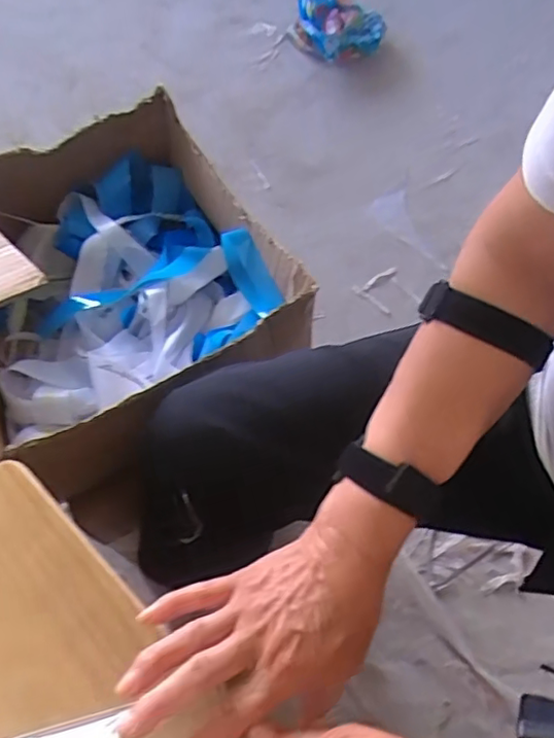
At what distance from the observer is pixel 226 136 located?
1.289 meters

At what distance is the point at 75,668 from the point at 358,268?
0.907 metres

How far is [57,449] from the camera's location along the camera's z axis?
55.6 centimetres

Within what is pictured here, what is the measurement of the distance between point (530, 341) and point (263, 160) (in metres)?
1.029

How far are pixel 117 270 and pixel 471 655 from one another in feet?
2.310

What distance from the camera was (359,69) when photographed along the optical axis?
132.9cm

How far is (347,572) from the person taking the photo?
0.361 meters

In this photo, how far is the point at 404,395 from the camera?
1.195ft

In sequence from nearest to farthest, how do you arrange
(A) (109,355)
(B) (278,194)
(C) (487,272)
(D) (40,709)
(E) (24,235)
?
(C) (487,272) → (D) (40,709) → (A) (109,355) → (E) (24,235) → (B) (278,194)

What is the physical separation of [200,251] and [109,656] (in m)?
0.476

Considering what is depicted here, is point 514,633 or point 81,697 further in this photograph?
point 514,633

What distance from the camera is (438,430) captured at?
0.365 meters

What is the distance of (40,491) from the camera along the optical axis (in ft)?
1.437

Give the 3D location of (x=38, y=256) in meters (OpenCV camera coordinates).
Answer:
(-0.298, -0.141, 0.757)

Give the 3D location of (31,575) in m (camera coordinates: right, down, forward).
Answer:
(-0.164, 0.138, 0.410)

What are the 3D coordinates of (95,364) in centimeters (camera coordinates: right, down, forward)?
(-18.6, -0.5, 62.2)

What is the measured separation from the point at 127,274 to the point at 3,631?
1.504 feet

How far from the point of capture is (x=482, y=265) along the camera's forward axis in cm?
33.2

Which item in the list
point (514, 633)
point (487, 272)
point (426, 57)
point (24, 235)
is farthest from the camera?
point (426, 57)

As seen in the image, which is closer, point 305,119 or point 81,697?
point 81,697

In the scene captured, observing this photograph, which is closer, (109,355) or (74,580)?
(74,580)

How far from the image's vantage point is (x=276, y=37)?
146.4 cm

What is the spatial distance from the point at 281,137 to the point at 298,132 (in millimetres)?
38
